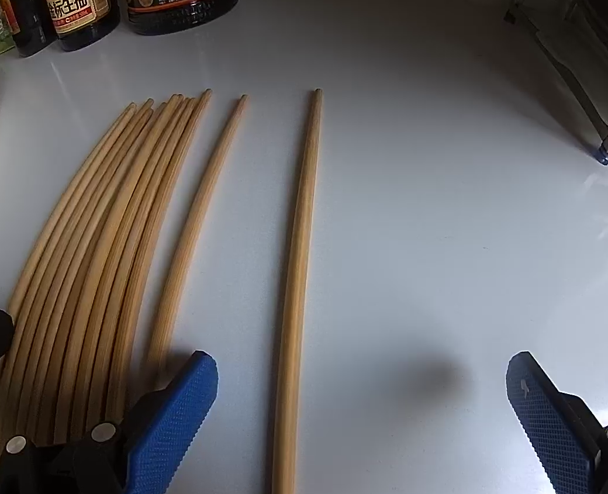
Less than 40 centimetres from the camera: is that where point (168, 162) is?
yes
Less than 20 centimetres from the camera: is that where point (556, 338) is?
yes
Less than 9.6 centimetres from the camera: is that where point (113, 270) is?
no
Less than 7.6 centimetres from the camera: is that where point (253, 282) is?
no
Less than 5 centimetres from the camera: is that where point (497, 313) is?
no
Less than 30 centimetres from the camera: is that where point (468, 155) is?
yes
